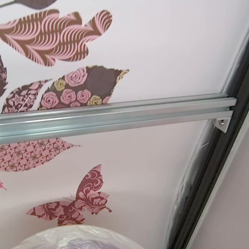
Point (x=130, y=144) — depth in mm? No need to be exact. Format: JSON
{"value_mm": 472}

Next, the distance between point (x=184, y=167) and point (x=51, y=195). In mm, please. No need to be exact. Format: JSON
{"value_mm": 292}

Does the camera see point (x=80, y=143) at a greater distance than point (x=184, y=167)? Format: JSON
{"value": false}

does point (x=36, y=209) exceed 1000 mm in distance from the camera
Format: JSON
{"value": false}

